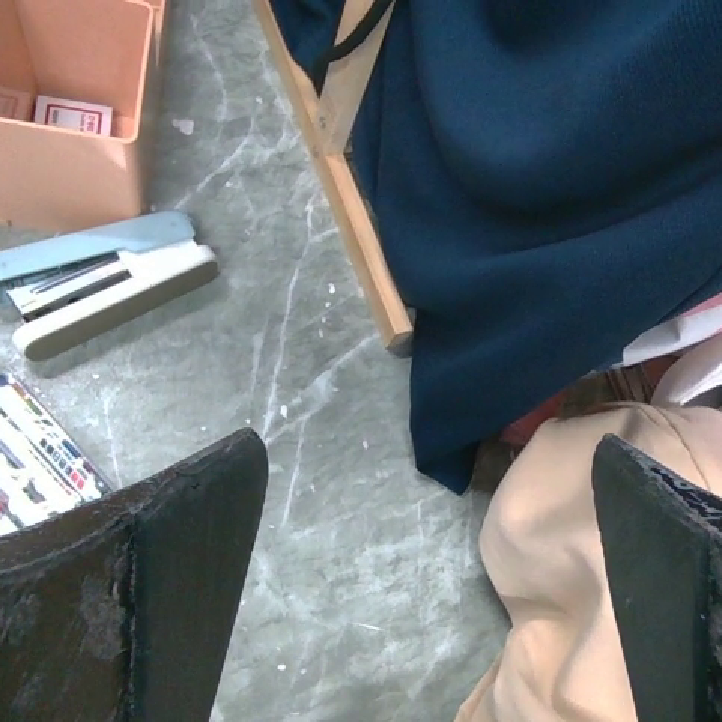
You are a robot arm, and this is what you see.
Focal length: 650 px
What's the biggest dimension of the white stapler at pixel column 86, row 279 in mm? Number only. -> 92
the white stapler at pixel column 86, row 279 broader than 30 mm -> Yep
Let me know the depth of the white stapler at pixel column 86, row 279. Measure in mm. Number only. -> 322
